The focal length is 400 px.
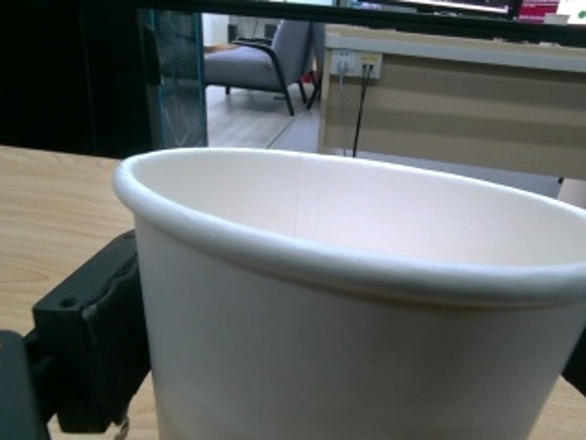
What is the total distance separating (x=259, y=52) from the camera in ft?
10.471

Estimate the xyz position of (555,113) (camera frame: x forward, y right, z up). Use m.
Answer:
(1.301, 0.882, 0.357)

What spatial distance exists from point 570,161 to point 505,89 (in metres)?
0.358

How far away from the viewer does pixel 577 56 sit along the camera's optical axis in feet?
3.927

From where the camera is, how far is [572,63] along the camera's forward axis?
1.204m

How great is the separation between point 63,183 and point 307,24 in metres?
3.219

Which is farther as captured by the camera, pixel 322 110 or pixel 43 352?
pixel 322 110

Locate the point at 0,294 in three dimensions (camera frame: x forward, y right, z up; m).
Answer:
(0.221, -0.156, -0.040)

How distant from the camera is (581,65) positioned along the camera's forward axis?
3.937 ft

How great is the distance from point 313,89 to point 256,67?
74.7cm

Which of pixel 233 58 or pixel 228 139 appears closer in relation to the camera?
pixel 228 139

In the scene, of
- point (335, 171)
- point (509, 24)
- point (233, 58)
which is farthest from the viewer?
point (233, 58)

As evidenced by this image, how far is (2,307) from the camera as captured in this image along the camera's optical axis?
8.34 inches

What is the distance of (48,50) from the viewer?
121.3 centimetres

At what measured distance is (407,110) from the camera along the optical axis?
1.388 meters

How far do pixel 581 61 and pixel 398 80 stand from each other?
55.7 cm

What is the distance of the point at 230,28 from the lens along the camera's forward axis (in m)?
4.660

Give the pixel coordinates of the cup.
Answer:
(365, 276)
